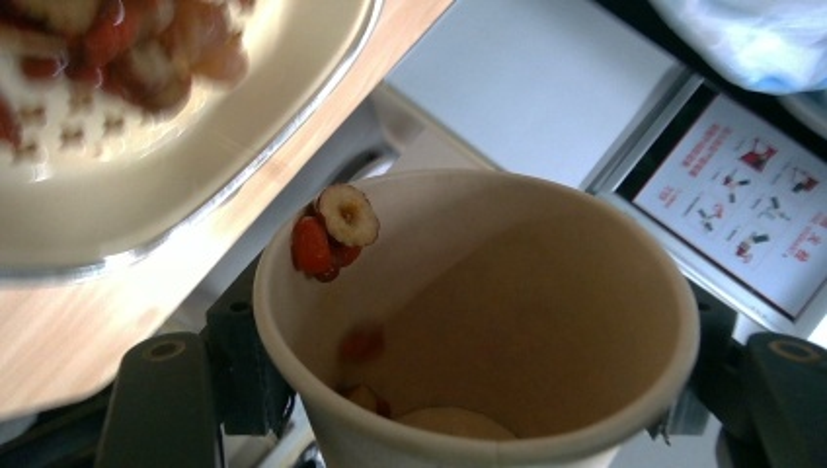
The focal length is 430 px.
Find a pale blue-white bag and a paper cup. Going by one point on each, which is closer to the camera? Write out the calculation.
Pale blue-white bag: at (759, 38), depth ≈ 14.2 cm
Paper cup: at (523, 295), depth ≈ 11.9 cm
Depths: 11.9 < 14.2
Closer to the camera: paper cup
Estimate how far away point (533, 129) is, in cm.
147.9
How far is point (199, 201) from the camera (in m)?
0.141
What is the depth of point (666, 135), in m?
1.422
